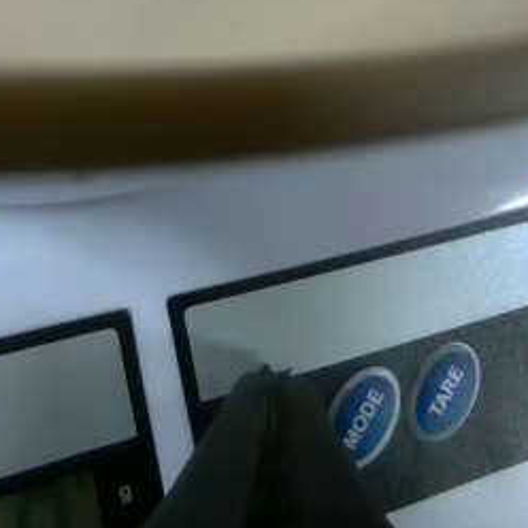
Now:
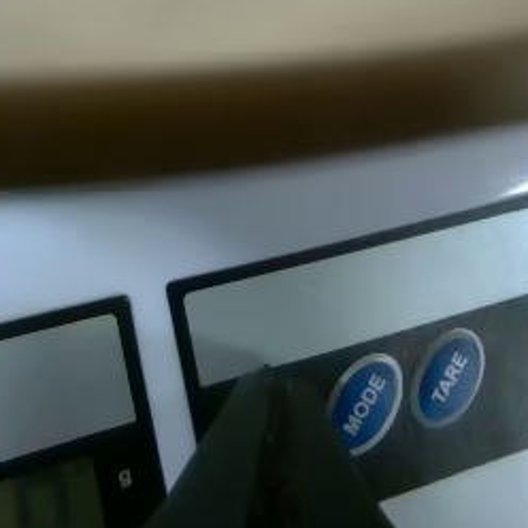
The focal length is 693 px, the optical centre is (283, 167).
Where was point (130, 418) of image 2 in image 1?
[131, 433]
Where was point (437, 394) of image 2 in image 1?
[434, 408]
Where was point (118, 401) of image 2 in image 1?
[118, 416]
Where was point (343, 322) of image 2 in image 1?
[341, 335]
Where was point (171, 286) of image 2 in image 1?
[171, 300]
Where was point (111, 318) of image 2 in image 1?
[112, 332]
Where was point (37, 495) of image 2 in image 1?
[37, 510]
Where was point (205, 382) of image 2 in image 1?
[205, 396]
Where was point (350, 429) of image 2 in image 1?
[349, 443]
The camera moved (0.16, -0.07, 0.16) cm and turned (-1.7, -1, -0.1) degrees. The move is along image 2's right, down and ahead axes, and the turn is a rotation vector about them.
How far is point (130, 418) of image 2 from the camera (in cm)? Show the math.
Same point in image 1: (131, 433)
Lens distortion: small
Corrected for the turn = (131, 433) rotated by (1.7, 1, 0.1) degrees = (145, 408)
Disparity in x = 145 − 130 = 15 px
Pixels from centre = 145 − 283 = -138 px
Depth = (focal length × move right − pixels from centre × move ahead) ÷ disparity = (693 × 0.16 − (-138) × 0.16) ÷ 15 = (110.88 − (-22.08)) ÷ 15 = 132.96 ÷ 15 = 8.9 cm
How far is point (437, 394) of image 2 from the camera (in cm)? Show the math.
Same point in image 1: (434, 408)
Lens distortion: small
Corrected for the turn = (434, 408) rotated by (1.7, 1, 0.1) degrees = (445, 386)
Disparity in x = 445 − 437 = 8 px, too small to triangulate
Depth ≈ 10.4 cm
